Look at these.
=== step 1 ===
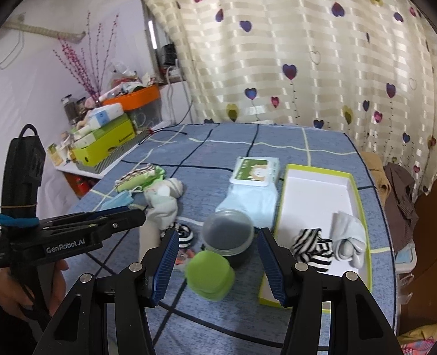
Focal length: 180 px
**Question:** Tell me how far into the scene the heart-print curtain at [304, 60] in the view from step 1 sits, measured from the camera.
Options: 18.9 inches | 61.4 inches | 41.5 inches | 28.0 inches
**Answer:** 18.9 inches

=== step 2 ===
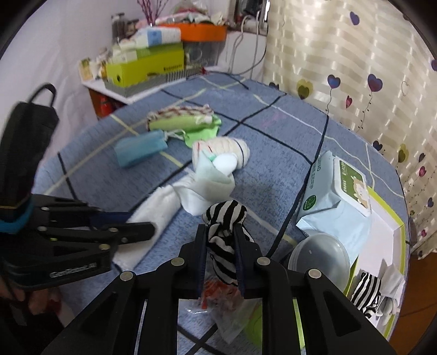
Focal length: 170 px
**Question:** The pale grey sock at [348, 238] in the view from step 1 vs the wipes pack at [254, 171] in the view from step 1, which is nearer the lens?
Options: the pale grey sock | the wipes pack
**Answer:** the pale grey sock

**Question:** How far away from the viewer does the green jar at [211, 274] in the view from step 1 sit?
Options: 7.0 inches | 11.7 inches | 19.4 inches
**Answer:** 7.0 inches

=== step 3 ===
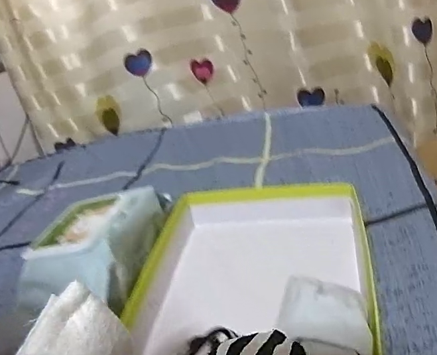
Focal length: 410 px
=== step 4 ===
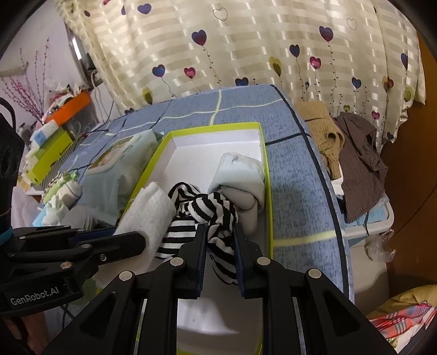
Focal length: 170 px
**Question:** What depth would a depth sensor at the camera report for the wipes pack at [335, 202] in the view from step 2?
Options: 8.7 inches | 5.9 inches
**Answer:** 5.9 inches

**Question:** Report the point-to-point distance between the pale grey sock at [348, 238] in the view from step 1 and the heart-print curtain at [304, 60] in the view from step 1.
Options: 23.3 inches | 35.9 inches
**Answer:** 23.3 inches

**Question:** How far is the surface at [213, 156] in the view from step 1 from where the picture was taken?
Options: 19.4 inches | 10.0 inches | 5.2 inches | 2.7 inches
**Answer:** 19.4 inches

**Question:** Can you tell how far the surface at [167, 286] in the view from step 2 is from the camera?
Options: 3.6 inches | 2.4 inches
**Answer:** 2.4 inches

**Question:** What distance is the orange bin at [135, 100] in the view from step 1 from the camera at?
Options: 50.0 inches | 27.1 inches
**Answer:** 27.1 inches

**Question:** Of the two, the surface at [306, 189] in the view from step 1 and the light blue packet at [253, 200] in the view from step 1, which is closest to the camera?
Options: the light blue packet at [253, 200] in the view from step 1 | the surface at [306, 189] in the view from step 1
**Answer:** the light blue packet at [253, 200] in the view from step 1

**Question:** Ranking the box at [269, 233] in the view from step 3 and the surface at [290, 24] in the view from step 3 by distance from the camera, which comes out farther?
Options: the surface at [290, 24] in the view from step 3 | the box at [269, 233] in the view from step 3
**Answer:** the surface at [290, 24] in the view from step 3

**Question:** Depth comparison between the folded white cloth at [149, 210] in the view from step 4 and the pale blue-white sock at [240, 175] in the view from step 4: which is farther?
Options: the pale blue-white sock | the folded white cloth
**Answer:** the pale blue-white sock

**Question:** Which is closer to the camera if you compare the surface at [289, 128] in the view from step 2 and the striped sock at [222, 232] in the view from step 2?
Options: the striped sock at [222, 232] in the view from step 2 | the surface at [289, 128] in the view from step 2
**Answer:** the striped sock at [222, 232] in the view from step 2

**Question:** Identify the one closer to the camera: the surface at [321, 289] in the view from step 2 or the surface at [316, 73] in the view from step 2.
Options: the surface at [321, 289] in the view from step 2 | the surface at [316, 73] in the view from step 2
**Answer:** the surface at [321, 289] in the view from step 2

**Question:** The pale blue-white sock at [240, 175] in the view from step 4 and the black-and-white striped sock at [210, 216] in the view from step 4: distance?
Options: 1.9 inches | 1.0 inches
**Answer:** 1.9 inches

